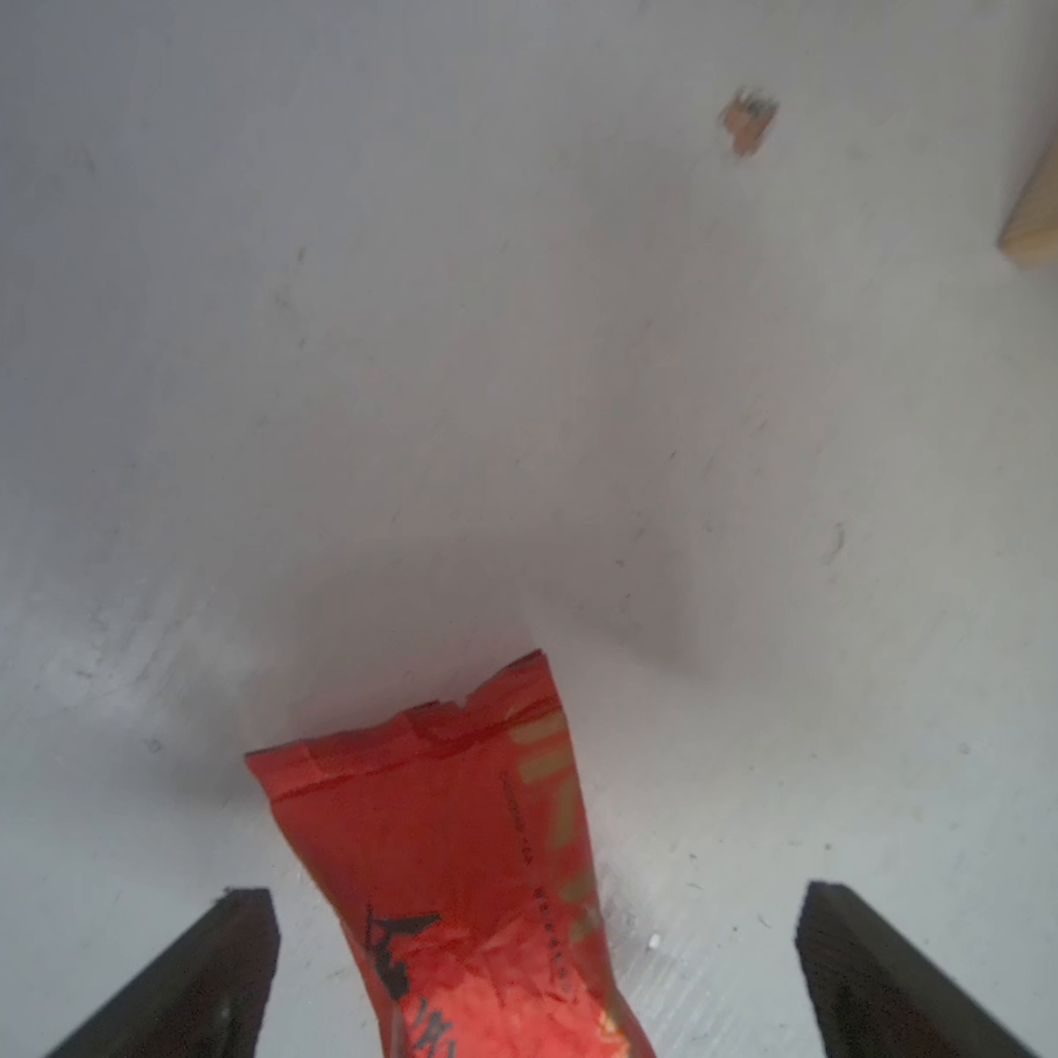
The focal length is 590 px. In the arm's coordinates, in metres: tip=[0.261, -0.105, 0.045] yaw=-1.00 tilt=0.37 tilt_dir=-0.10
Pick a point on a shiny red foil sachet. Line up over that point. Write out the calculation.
Shiny red foil sachet: pixel (435, 853)
Where the gripper would land: (491, 849)
Error right in the image ≈ -0.010 m
Error up in the image ≈ -0.001 m
Image right, in the arm's axes = (cos(yaw), sin(yaw)) = (cos(-1.00), sin(-1.00)) = (0.540, -0.841)
Image up, in the arm's axes = (-sin(yaw), cos(yaw)) = (0.841, 0.540)
Move = error right × image right + error up × image up = -0.010 × (0.540, -0.841) + (-0.001) × (0.841, 0.540) = (-0.006, 0.008) m
Goal = tip + move = (0.261, -0.105) + (-0.006, 0.008) = (0.255, -0.097) m
Length of the move = √((-0.006)² + 0.008²) = 0.010 m
Lined up before moving (within 0.02 m)? 0.010 < 0.02, so yes
